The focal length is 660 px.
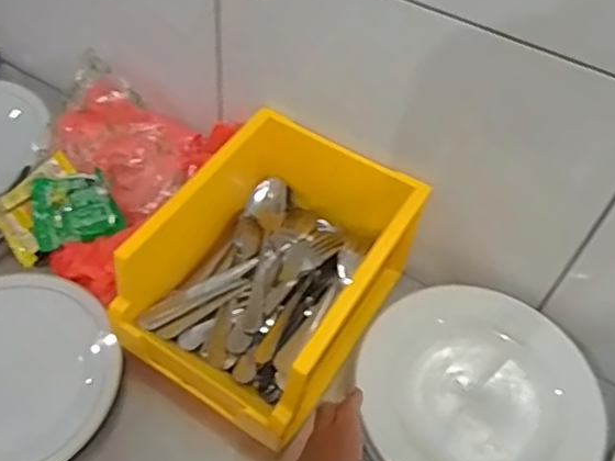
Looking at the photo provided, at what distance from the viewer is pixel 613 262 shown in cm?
61.0

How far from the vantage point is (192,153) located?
74.3 centimetres

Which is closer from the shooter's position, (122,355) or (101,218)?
(122,355)

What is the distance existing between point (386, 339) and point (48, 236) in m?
0.39

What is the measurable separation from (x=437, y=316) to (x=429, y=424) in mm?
103

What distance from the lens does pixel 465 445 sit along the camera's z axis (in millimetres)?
632

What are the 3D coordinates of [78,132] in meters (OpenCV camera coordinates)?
(-0.282, -0.121, 0.787)

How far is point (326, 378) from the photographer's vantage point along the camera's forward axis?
2.215ft

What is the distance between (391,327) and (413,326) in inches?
0.84

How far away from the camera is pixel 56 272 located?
0.70m

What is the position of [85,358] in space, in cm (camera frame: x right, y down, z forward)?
(-21.9, 12.6, 63.9)

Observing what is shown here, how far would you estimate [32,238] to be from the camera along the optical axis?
2.377 feet

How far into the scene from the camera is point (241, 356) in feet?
2.12

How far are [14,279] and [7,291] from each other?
1.6 cm

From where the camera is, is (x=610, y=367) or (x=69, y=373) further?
(x=610, y=367)

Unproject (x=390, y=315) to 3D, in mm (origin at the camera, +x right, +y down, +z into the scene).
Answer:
(82, 85, 677)

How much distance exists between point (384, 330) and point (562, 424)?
6.95 inches

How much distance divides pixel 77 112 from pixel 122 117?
0.06 meters

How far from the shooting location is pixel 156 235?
1.957ft

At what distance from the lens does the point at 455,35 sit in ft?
1.78

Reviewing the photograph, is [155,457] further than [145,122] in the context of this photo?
No
